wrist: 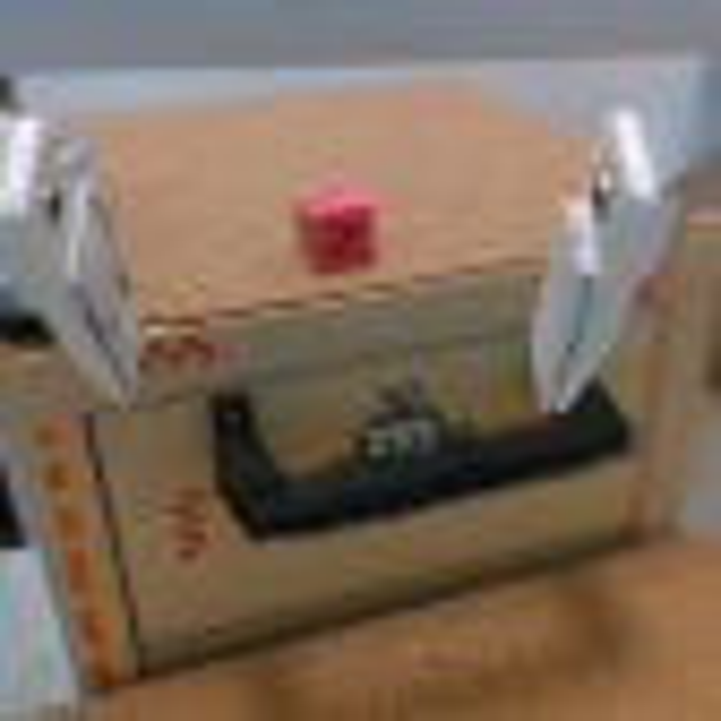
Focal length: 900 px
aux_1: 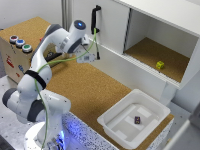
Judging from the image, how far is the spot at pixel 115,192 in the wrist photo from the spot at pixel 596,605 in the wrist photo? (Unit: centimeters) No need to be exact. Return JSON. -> {"result_cm": 41}
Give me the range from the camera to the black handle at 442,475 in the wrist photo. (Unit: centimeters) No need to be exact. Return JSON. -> {"result_cm": 45}
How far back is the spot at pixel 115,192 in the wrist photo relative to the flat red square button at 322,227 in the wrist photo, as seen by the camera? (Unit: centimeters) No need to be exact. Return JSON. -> {"result_cm": 12}
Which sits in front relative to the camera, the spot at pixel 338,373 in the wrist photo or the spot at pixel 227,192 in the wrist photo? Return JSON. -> {"result": "spot at pixel 338,373 in the wrist photo"}
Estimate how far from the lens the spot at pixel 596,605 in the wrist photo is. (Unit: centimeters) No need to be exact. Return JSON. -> {"result_cm": 58}
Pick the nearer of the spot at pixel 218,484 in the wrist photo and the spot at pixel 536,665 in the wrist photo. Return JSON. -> {"result": "spot at pixel 218,484 in the wrist photo"}
